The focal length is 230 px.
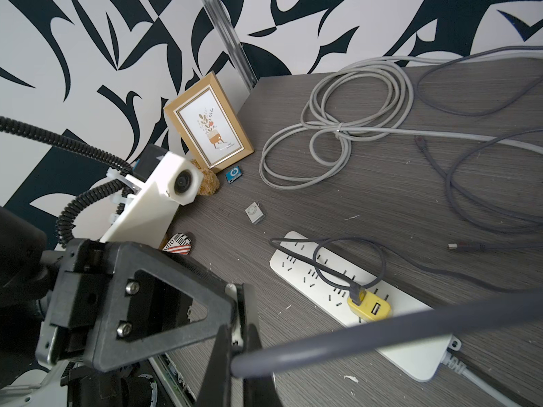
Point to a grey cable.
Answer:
(384, 324)

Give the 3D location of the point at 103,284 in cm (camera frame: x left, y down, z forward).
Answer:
(10.1, 4.5, 12.3)

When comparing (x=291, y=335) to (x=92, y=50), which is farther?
(x=92, y=50)

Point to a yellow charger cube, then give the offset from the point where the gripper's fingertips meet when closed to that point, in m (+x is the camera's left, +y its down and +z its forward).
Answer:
(369, 307), offset (-0.119, 0.057, 0.176)

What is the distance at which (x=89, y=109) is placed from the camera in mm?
448

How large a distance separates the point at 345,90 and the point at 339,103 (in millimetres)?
38

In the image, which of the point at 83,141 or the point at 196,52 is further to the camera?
the point at 196,52

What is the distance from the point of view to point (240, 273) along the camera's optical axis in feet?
1.434

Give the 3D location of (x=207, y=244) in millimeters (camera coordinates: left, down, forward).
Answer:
(150, 87, 505)

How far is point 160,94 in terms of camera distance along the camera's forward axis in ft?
1.846

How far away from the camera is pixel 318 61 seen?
0.619 m

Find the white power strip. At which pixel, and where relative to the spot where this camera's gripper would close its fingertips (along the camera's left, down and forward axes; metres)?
[299,268], offset (-0.054, 0.044, 0.272)

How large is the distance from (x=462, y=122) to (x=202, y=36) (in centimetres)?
61.6

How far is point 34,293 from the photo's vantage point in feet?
0.460

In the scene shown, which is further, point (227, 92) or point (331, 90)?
point (227, 92)

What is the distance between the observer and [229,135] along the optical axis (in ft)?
1.820

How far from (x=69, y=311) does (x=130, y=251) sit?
4.1cm

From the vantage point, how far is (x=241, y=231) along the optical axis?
481mm

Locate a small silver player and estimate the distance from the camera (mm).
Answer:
(254, 212), 478 mm

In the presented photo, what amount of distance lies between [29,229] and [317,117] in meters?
0.484

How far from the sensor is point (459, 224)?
345 millimetres
